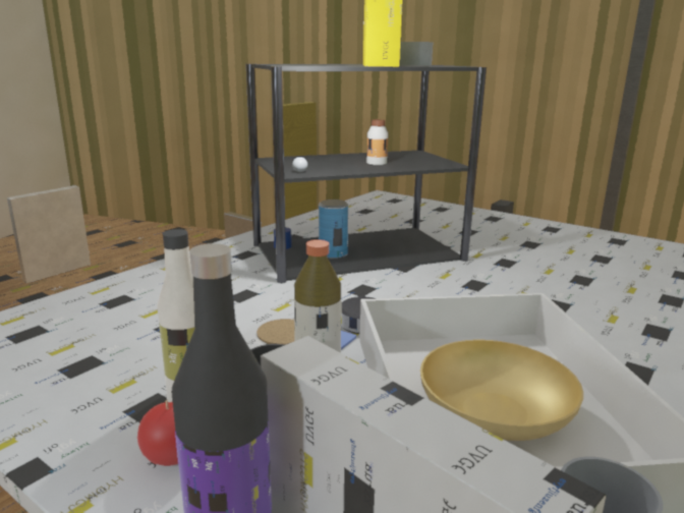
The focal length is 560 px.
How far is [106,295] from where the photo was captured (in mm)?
1065

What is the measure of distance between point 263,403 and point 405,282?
28.77 inches

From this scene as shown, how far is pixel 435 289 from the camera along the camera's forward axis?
1.115m

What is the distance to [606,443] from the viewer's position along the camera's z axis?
2.214 ft

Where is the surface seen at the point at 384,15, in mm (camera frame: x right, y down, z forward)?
(81, -461, 1074)

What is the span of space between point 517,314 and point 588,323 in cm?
16.1

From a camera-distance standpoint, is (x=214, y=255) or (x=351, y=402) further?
(x=351, y=402)

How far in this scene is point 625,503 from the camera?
1.601 ft

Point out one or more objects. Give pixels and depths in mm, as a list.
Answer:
- coaster (277, 332): 926 mm
- bowl (502, 388): 773 mm
- bottle (378, 143): 1211 mm

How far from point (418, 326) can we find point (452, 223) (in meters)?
0.706

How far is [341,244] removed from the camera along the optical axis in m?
1.241

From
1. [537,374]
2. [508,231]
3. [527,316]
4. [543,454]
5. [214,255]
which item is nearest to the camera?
[214,255]

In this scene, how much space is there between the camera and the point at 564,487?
0.352 meters

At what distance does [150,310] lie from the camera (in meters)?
1.005

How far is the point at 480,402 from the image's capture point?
743 millimetres

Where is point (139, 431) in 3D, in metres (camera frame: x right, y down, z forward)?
(-0.222, 0.191, 0.612)

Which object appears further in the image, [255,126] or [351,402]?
[255,126]

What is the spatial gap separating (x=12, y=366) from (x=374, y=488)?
64.6 centimetres
